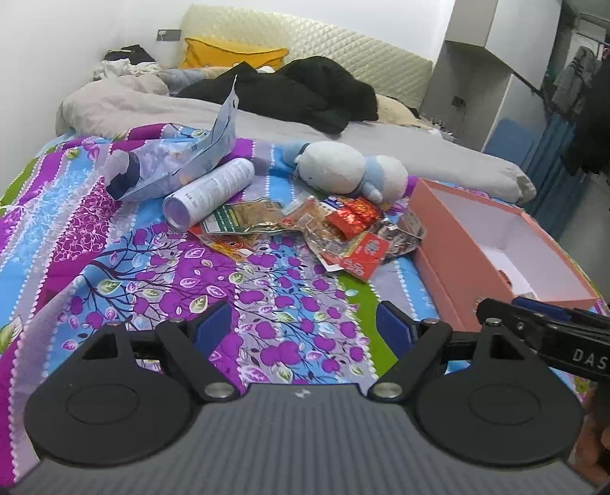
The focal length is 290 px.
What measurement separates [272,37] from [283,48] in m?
0.122

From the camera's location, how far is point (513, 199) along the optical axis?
3.283 ft

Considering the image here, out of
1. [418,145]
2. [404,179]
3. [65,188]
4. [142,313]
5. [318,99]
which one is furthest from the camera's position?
[418,145]

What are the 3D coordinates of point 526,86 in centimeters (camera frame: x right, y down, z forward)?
(172.4, -119.0, 146.6)

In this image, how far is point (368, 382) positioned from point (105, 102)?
2.771ft

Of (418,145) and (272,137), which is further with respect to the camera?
(418,145)

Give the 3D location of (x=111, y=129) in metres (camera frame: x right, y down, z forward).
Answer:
(-0.462, -0.261, 0.530)

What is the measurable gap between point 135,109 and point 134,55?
129.5 cm

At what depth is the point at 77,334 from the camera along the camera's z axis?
20.5 cm

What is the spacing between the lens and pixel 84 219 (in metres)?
0.338

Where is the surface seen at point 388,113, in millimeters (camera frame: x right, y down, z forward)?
(395, -592, 1216)

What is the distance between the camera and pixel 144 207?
1.257ft

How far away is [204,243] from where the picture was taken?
1.221 feet

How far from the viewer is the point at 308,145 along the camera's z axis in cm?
57.3

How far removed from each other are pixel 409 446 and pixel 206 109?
79.1 cm

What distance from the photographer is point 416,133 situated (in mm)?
1030

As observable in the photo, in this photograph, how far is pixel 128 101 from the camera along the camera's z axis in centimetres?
60.0

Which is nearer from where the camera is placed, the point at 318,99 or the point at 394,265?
the point at 394,265

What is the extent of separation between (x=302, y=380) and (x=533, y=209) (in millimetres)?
2720

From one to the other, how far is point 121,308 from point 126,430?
10.49 inches

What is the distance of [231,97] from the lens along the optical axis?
0.448 m

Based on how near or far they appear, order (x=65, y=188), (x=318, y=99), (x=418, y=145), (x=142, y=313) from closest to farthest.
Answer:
(x=142, y=313) < (x=65, y=188) < (x=318, y=99) < (x=418, y=145)

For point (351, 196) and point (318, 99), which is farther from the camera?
point (318, 99)
